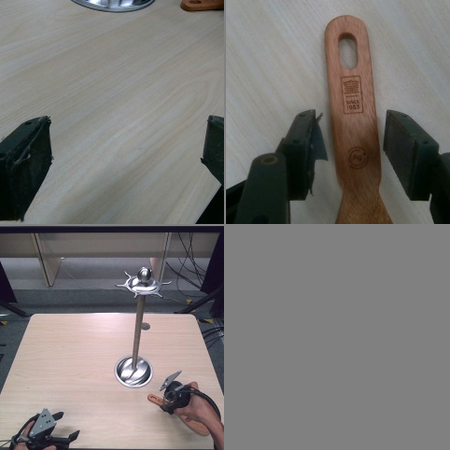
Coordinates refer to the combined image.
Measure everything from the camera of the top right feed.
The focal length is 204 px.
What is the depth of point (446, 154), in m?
0.068
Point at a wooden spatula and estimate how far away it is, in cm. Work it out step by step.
Position in the image: (353, 107)
Edges: (332, 121), (375, 119)
Span in the image = √((375 − 332)² + (121 − 119)²) = 43 px
Physical span ≈ 2.4 cm
Distance from the camera = focal length × physical span ÷ span in the image = 204 × 2.4 ÷ 43 = 11.4 cm
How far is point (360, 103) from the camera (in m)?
0.116
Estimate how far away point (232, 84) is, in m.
0.123
